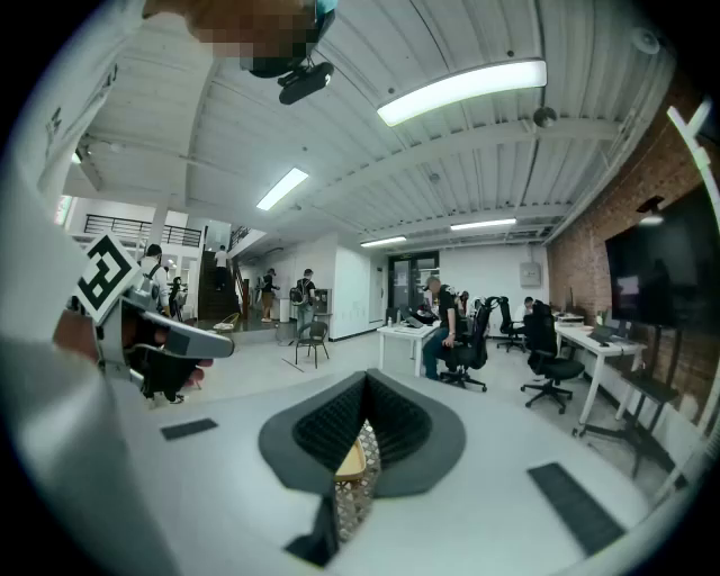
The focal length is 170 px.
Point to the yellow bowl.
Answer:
(351, 461)

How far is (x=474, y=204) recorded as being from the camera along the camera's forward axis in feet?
9.085

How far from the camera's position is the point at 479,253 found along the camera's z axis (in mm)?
4423

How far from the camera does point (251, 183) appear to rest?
7.027ft

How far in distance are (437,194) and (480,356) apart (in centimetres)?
256.9

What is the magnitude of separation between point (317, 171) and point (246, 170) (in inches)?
40.77

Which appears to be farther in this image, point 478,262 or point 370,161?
point 478,262

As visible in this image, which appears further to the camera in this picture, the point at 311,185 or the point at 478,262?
the point at 478,262

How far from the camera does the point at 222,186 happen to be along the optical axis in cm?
201.3

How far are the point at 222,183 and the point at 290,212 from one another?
1.411 metres

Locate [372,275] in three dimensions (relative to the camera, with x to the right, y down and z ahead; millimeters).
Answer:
(207, -363, 5460)

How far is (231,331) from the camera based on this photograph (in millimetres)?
2980

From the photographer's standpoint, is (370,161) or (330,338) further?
(330,338)

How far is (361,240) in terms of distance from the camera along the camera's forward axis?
15.965ft

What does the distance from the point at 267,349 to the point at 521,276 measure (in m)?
6.533

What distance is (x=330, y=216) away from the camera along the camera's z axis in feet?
11.354

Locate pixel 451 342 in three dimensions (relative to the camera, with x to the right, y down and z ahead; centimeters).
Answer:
(93.9, 62.2, 171.1)

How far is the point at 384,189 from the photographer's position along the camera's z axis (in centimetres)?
260.4
